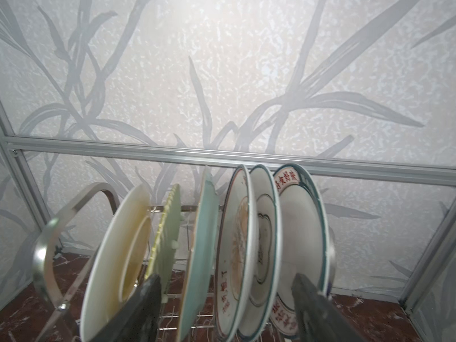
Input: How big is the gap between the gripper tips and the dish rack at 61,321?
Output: about 10.2 inches
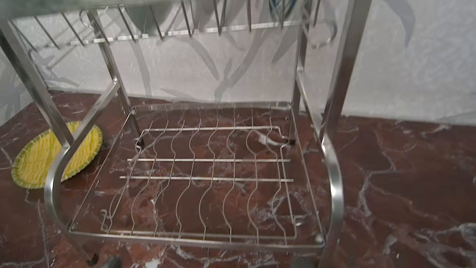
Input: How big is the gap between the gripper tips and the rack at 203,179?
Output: about 14.0 inches
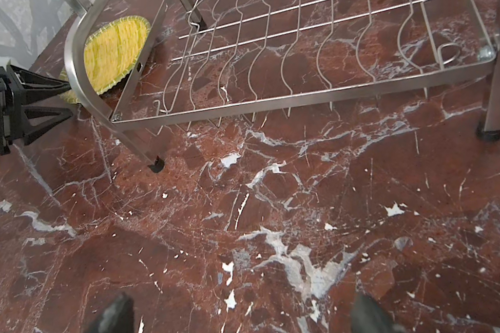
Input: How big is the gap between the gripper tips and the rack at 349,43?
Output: about 12.9 inches
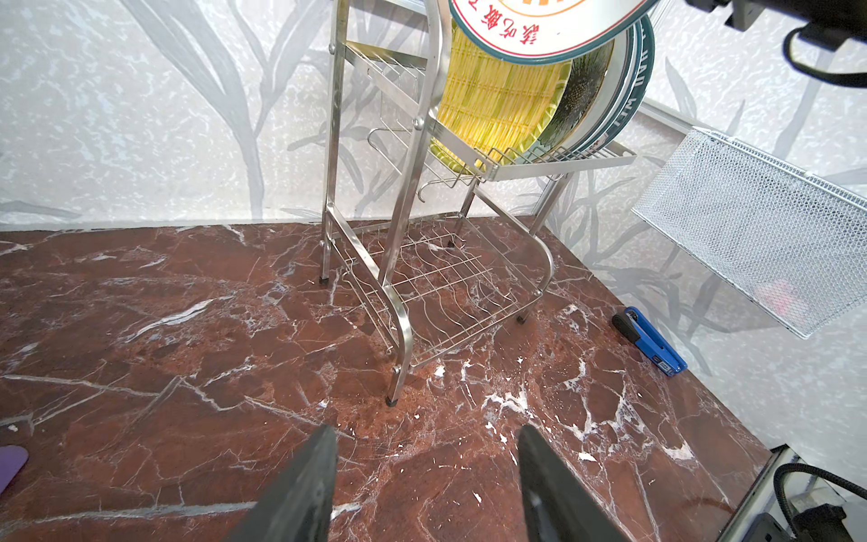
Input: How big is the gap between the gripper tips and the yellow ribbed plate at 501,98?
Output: about 12.9 inches
